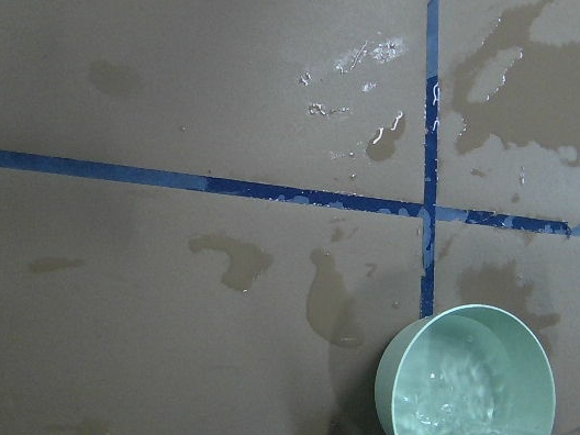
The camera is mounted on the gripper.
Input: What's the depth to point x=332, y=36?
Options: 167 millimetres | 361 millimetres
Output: 361 millimetres
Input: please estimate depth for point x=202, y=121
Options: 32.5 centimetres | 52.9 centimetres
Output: 32.5 centimetres
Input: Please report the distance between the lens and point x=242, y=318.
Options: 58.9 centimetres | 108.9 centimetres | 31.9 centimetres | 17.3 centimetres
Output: 31.9 centimetres
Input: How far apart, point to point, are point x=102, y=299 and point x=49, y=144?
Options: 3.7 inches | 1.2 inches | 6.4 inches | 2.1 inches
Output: 3.7 inches
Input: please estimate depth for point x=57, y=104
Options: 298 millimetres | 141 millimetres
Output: 298 millimetres
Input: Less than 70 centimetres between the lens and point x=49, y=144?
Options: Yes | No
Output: Yes
